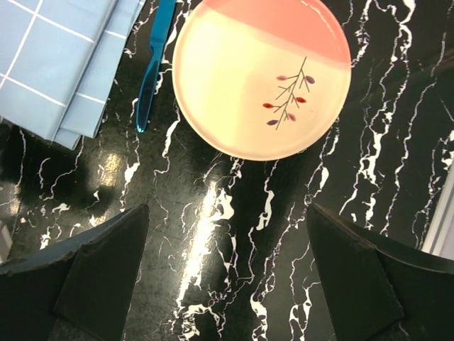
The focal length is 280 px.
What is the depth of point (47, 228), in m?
0.355
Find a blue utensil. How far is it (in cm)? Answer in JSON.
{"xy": [164, 14], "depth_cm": 33.2}
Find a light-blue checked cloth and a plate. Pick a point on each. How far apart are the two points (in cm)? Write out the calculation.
Light-blue checked cloth: at (62, 46), depth ≈ 32.6 cm
Plate: at (260, 76), depth ≈ 33.3 cm
Difference in the image plane ≈ 23.9 cm
Depth difference = 33.3 - 32.6 = 0.7 cm
Distance = √(difference in the image plane² + depth difference²) = √(23.9² + 0.7²) = 23.9 cm
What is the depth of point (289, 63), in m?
0.331
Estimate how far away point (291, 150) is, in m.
0.333
